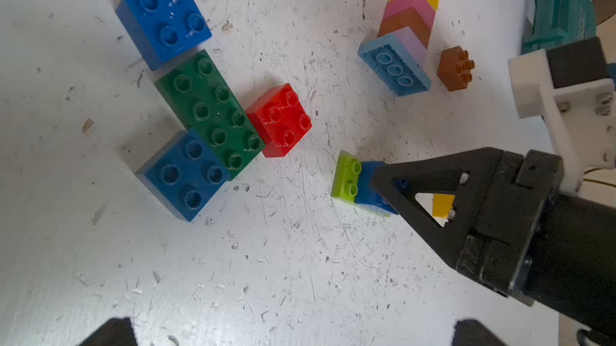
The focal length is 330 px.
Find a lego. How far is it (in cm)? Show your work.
Position in the image: (158, 11)
Edges: (131, 37), (193, 1)
Span in pixels = sqrt((193 - 131)^2 + (37 - 1)^2) = 72 px
Real span: about 3.5 cm
Distance = focal length * real span / span in pixels = 330 * 3.5 / 72 = 16.0 cm
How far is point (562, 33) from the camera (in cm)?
48.2
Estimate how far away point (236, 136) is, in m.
0.189
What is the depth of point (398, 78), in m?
0.289
